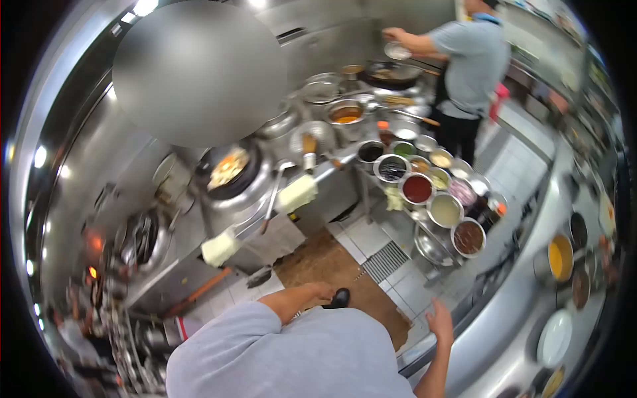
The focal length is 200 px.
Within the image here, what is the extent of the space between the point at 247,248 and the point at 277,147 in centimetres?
67.3

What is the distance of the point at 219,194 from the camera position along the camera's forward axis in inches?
43.17

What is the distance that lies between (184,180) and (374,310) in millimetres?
1769

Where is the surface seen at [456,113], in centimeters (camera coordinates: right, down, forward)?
(79.9, -50.6, 92.6)

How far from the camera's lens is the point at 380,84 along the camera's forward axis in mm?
1418

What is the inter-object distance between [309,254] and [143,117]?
197.8cm

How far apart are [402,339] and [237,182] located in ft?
5.125

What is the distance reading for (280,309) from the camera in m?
0.394

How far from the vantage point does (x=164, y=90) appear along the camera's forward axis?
4.025ft

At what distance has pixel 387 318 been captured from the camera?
1241 millimetres

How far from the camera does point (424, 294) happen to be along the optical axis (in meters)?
1.277

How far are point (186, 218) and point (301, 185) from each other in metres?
0.890

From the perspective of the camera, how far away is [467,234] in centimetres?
63.4

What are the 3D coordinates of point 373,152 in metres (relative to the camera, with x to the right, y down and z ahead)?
(0.295, -0.264, 1.103)

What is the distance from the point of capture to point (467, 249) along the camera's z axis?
617 mm

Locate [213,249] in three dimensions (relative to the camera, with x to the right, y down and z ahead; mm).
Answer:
(-586, 272, 976)

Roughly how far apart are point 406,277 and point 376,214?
565 mm

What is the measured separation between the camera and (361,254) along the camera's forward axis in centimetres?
159.6
